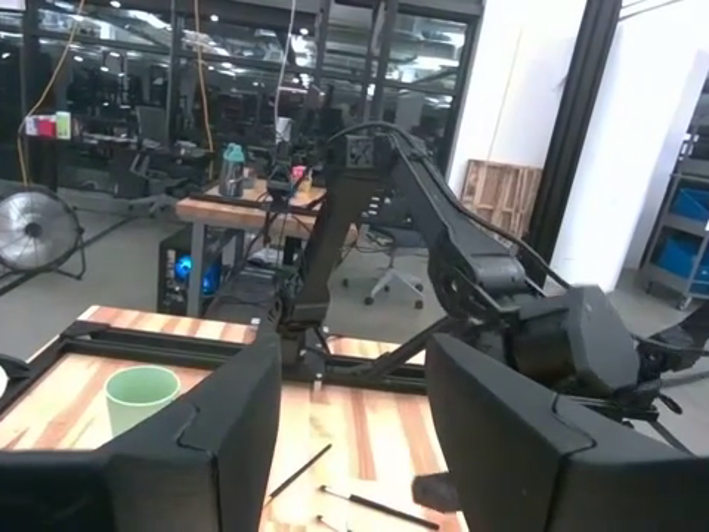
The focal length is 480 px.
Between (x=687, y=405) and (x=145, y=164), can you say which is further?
(x=145, y=164)

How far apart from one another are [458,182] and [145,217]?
120.25 inches

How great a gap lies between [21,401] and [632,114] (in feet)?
13.79

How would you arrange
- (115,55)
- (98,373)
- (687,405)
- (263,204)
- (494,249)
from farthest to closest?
(115,55) → (687,405) → (263,204) → (98,373) → (494,249)

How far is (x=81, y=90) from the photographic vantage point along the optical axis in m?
3.95

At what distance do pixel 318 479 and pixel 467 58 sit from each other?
4.56 metres

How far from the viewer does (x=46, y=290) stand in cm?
275.8

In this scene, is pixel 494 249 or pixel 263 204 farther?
pixel 263 204

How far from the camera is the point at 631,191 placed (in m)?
3.86

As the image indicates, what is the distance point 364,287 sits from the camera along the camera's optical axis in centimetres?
369.7

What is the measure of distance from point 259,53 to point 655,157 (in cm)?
328.0

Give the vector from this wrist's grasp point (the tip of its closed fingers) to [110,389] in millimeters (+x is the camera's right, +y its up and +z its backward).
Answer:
(-270, -115, -393)

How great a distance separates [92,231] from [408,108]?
3041 mm

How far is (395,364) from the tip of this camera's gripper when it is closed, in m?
0.70

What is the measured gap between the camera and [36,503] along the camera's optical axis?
0.03 m

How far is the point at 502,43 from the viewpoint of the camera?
14.229 feet

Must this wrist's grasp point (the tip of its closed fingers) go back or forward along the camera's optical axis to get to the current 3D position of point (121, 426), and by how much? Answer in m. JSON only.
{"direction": "forward", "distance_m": 0.390}

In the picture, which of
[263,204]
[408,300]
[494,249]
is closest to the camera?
[494,249]

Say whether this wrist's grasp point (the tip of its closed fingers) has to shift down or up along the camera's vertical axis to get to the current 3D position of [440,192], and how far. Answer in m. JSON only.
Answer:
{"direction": "up", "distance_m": 0.095}

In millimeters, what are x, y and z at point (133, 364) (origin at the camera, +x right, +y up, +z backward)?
(-357, -159, -745)

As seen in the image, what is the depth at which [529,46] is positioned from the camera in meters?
4.34

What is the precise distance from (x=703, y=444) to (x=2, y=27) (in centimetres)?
550.8

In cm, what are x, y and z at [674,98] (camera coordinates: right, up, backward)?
(233.0, 122.6, -367.1)

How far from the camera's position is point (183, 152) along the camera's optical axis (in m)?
3.79

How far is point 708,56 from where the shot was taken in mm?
3652

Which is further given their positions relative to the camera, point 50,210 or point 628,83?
point 628,83

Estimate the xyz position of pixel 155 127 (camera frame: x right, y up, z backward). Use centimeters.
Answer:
(-164.2, 114.1, -383.6)
